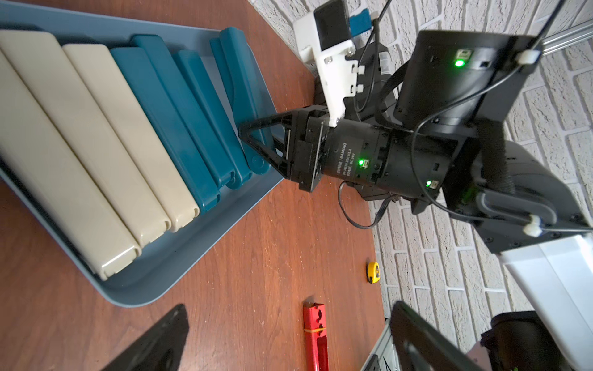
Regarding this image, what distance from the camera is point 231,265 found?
25.7 centimetres

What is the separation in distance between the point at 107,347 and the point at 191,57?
0.822ft

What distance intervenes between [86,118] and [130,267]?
0.11 meters

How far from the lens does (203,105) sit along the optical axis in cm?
22.1

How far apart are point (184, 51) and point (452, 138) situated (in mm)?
262

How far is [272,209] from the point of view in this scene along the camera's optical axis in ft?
1.10

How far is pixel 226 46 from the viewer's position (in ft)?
0.76

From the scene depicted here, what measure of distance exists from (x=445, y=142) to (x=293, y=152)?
13.7 cm

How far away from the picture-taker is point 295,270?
0.36 m

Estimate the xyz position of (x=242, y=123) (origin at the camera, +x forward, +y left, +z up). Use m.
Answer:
(0.234, 0.056, 0.070)

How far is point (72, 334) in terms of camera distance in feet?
0.47

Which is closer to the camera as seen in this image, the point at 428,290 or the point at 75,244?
the point at 75,244

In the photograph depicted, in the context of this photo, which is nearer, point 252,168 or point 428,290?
point 252,168

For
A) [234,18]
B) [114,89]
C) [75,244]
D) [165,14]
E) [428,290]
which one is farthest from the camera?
[428,290]

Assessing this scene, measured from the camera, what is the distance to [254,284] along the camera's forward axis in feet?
0.92

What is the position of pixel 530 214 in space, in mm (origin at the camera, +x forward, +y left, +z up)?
(144, -166, -15)

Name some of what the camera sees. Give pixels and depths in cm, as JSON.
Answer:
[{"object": "box", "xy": [197, 255], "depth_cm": 18.3}]

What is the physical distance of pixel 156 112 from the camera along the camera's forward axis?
180 mm
